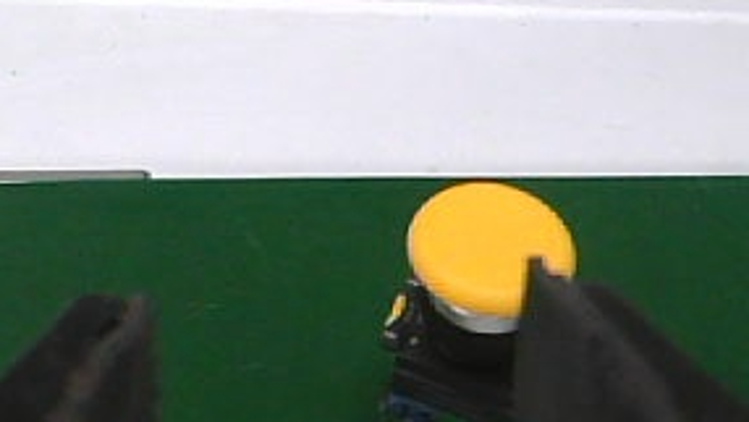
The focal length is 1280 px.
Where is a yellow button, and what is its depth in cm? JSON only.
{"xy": [483, 289], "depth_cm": 28.1}
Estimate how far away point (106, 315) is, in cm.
11.3
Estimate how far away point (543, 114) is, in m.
0.538
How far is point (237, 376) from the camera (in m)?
0.351
